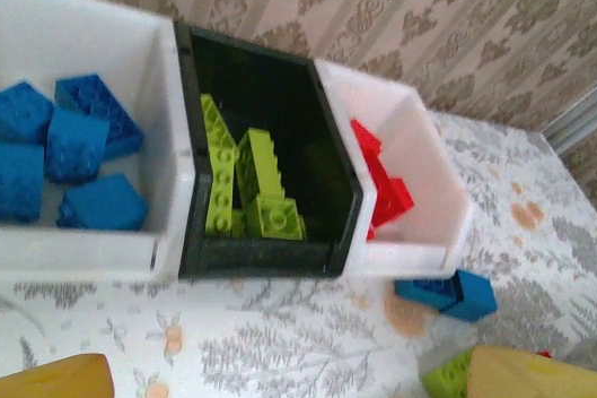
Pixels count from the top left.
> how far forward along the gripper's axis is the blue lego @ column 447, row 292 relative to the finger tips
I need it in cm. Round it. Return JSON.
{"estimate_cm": 24}
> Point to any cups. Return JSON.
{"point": null}
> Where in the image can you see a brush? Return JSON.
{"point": null}
